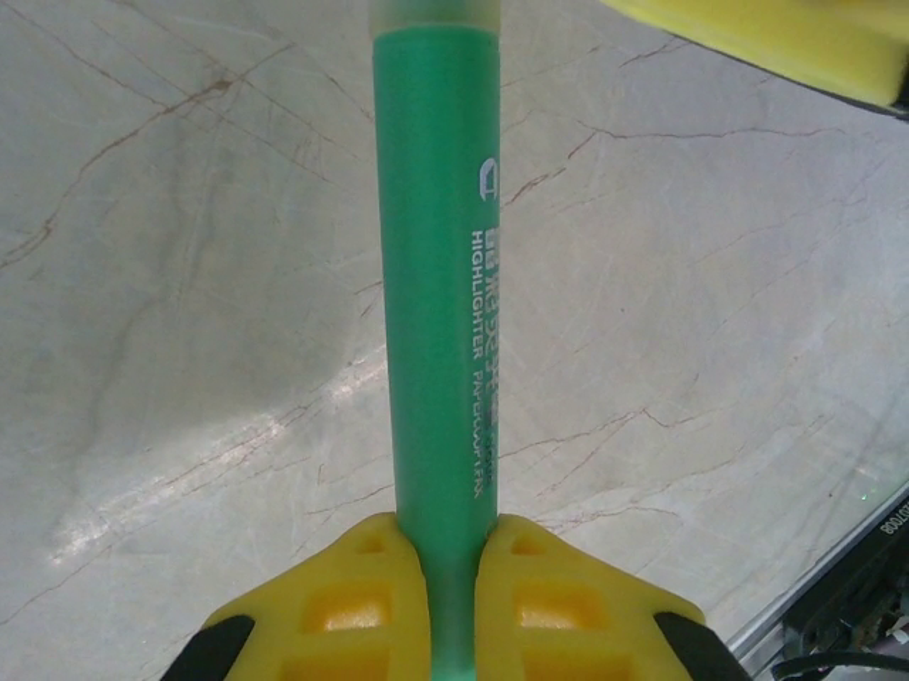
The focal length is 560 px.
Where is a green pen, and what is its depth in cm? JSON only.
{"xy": [436, 46], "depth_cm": 6.0}
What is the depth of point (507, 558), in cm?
7.6
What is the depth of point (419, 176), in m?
0.06
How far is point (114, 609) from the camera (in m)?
0.11
